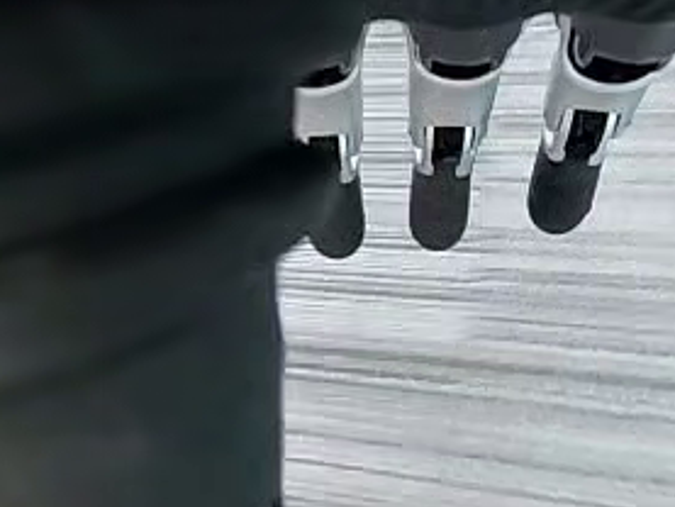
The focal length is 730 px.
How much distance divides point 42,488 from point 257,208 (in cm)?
2.7

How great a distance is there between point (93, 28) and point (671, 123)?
23.13 inches

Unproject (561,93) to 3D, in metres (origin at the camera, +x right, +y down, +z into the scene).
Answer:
(0.047, -0.033, 0.152)

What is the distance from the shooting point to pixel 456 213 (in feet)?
0.662

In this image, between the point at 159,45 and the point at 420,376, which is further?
the point at 420,376

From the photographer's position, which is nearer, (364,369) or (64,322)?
(64,322)

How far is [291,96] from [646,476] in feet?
1.778

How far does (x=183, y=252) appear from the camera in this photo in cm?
5.7

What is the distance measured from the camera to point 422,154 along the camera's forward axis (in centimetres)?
17.8

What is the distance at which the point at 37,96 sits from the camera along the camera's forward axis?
0.048 meters

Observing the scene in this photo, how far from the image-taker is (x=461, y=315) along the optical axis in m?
0.594

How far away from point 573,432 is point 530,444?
35 millimetres

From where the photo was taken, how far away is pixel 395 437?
595 millimetres

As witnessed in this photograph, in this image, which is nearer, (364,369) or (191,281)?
(191,281)

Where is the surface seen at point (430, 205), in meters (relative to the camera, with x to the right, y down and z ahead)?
(0.025, -0.012, 0.197)

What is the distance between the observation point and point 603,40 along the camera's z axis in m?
0.121

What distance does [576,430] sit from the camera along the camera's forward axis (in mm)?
546

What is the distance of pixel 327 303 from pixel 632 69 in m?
0.514

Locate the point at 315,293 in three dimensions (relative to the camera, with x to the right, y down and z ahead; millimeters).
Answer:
(-19, 36, 644)

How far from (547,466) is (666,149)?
0.857 feet

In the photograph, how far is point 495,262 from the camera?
0.592 m
